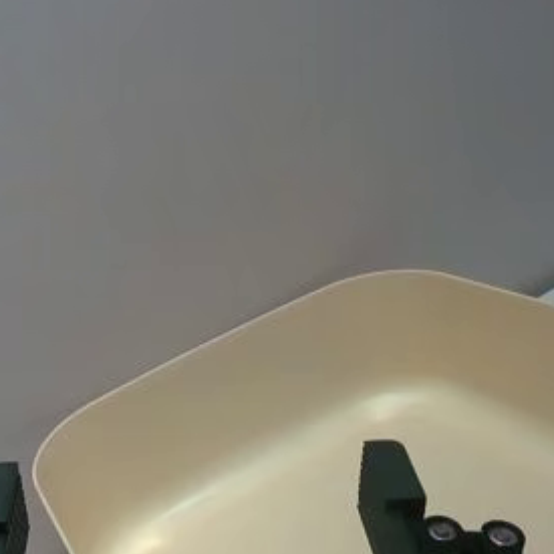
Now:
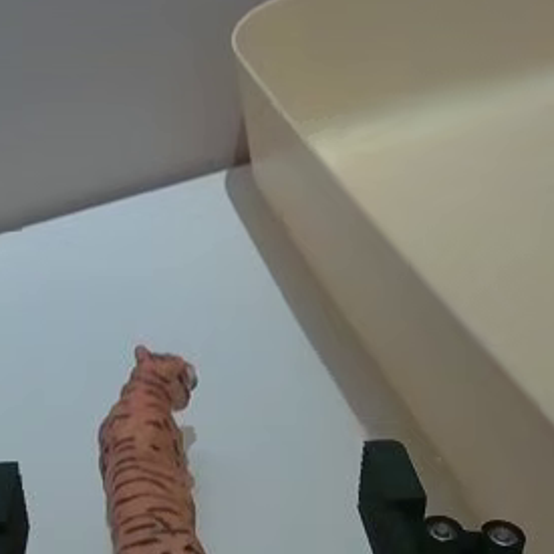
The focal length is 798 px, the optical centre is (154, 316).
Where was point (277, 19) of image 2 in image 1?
[76, 430]
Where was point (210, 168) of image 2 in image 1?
out of view
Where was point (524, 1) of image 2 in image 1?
[296, 356]
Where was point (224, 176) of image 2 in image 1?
out of view
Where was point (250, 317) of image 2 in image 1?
out of view
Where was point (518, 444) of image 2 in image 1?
out of view
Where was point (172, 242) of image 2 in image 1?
out of view
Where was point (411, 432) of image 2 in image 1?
out of view
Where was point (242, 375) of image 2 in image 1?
out of view
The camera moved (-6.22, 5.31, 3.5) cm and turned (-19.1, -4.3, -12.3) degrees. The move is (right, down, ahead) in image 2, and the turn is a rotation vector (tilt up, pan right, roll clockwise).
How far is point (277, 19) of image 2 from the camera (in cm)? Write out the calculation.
In image 1: (76, 430)
Lens distortion: small
Corrected for the turn = (76, 430) rotated by (19.1, 4.3, 12.3) degrees = (142, 150)
Shift in x = 142 - 277 = -135 px
Pixels from centre = 142 - 154 = -12 px
Depth = (focal length * move right - pixels from centre * move ahead) / shift = (798 * (-6.22) - (-12) * 3.5) / (-135) = (-4963.56 - (-42)) / (-135) = -4921.56 / (-135) = 36.5 cm
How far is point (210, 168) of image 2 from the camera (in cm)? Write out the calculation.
In image 1: out of view, so can't triangulate
Depth by eye: about 40.8 cm
